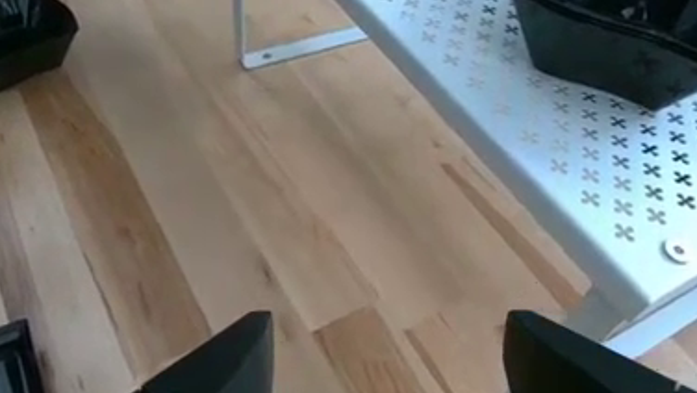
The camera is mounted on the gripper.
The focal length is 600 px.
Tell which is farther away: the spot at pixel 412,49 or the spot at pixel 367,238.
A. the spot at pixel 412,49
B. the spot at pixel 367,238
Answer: B
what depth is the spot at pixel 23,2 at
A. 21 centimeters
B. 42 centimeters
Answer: B
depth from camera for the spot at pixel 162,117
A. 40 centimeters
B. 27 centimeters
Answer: A
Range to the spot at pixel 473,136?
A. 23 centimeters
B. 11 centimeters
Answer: A
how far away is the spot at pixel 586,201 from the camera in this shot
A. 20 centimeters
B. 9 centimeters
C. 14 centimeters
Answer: A
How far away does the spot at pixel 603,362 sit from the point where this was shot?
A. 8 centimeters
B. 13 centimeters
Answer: A
